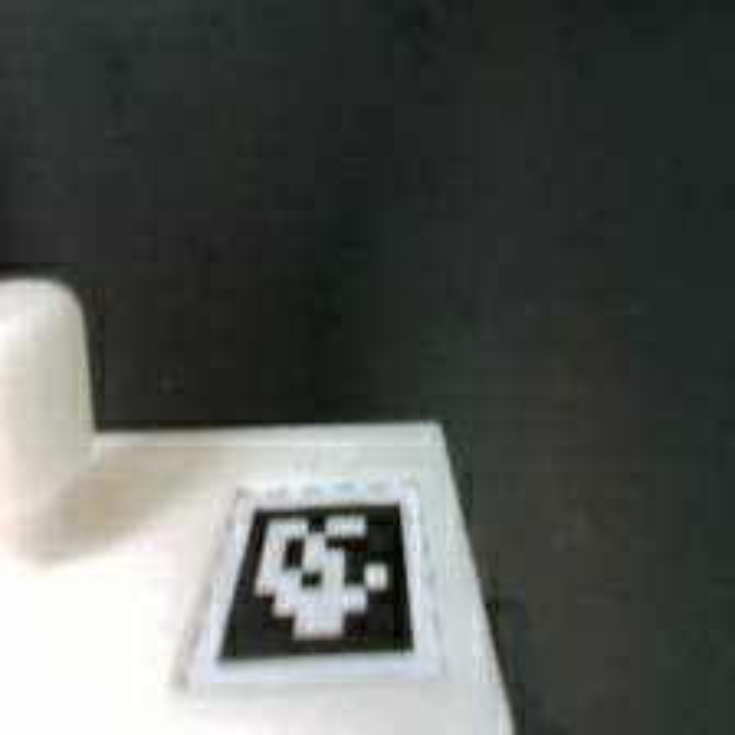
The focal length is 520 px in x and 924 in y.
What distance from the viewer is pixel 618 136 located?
120 millimetres

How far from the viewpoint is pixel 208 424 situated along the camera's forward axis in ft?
0.440

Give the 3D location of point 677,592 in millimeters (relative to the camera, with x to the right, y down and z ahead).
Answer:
(84, 36, 143)

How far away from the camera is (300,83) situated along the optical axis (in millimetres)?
117

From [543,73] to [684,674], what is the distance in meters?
0.106

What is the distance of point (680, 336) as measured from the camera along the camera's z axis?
12.9cm

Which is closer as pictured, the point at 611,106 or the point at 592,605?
the point at 611,106

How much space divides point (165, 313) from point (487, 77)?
0.272ft

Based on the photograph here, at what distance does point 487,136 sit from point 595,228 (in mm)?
29

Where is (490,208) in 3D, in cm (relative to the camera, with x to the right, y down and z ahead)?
(2.8, -2.0, 12.3)

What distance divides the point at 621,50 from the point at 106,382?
13.1 cm

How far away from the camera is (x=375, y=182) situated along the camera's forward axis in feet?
0.399

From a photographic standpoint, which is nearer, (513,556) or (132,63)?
(132,63)

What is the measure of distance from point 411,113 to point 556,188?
3.5 centimetres

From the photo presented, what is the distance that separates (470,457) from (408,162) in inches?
1.82

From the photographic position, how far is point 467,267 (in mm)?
126

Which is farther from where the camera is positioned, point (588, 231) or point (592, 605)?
point (592, 605)

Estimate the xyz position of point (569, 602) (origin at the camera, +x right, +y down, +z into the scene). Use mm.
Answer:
(54, 37, 144)

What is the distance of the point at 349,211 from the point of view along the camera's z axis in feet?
0.404

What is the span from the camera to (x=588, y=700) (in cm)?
15.1

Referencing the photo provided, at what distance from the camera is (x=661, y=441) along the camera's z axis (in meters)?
0.135
